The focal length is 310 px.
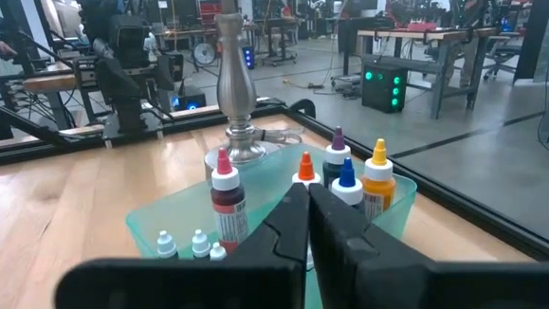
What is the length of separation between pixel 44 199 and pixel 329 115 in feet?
10.471

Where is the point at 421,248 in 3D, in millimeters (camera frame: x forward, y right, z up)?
(334, 161, -104)

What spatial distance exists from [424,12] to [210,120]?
3.596 m

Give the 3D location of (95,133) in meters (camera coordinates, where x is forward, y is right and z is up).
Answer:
(0.695, -0.410, 0.049)

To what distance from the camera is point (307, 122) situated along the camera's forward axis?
69.8cm

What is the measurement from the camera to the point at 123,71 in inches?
19.31

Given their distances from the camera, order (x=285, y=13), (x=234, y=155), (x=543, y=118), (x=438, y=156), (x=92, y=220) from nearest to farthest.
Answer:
(x=92, y=220)
(x=234, y=155)
(x=438, y=156)
(x=543, y=118)
(x=285, y=13)

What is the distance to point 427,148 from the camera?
2521mm

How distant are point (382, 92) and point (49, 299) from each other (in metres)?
3.812

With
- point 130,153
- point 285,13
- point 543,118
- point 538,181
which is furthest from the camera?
point 285,13

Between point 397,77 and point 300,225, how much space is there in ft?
12.080

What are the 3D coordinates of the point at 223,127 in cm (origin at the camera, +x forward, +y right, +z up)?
(74.3, -12.4, 6.5)

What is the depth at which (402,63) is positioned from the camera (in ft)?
11.491

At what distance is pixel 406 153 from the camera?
2444 millimetres

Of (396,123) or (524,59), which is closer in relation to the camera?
(396,123)

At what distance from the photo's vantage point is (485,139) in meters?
2.659

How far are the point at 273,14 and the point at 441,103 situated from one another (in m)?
2.840

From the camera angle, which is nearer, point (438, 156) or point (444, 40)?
point (438, 156)

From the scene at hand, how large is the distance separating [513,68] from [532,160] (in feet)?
10.292

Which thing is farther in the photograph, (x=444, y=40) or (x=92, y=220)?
(x=444, y=40)

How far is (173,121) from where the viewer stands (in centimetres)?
74.1

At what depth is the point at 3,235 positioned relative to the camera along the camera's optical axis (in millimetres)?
384

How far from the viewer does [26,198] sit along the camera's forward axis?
0.466m
